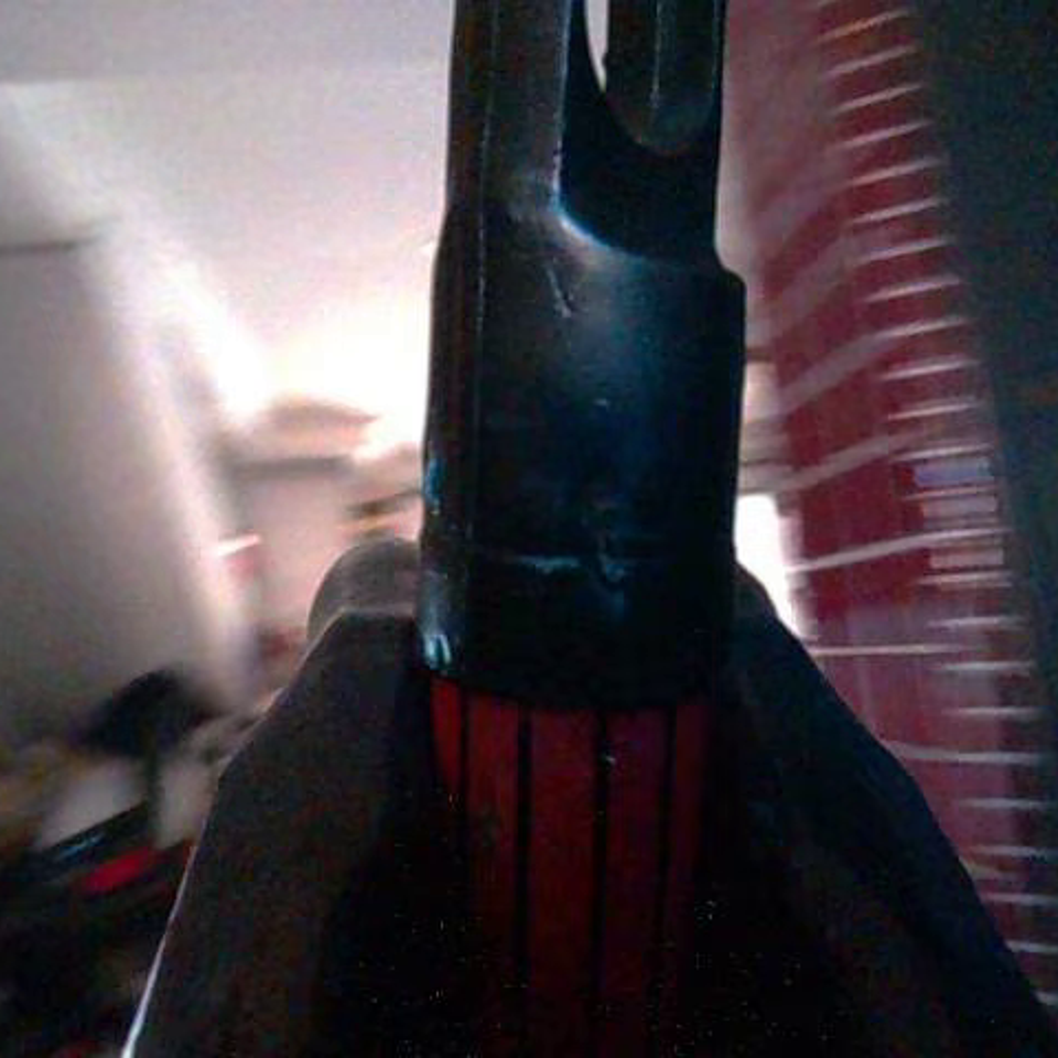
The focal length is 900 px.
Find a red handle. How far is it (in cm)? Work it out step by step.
Location: (576, 803)
Opposite edges: (468, 867), (697, 867)
Size in the image = 697 - 468 = 229 px
True size ~ 1.6 cm
Distance = focal length * true size / size in the image = 900 * 1.6 / 229 = 6.3 cm
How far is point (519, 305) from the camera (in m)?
0.059
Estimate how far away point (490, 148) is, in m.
0.059
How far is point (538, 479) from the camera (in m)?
0.059
